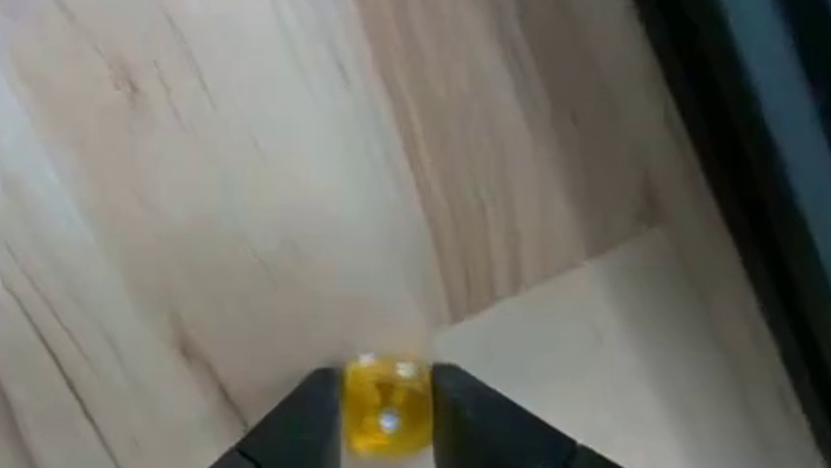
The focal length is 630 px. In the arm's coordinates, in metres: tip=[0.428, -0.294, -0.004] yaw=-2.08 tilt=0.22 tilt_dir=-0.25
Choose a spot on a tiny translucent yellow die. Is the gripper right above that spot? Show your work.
Tiny translucent yellow die: at (389, 397)
Spot straight below the gripper: (397, 399)
Offset right in the picture ≈ -0.001 m
Offset up in the picture ≈ 0.003 m
Picture right, in the arm's axes = (cos(yaw), sin(yaw)) = (cos(-2.08), sin(-2.08)) = (-0.487, -0.873)
Picture up, in the arm's axes = (-sin(yaw), cos(yaw)) = (0.873, -0.487)
Move = offset right × picture right + offset up × picture up = -0.001 × (-0.487, -0.873) + 0.003 × (0.873, -0.487) = (0.003, -0.001) m
Target = tip + move = (0.428, -0.294) + (0.003, -0.001) = (0.431, -0.295) m
Distance to move = √(0.003² + (-0.001)²) = 0.003 m
Lined up (within 0.02 m)? 0.003 < 0.02, so yes
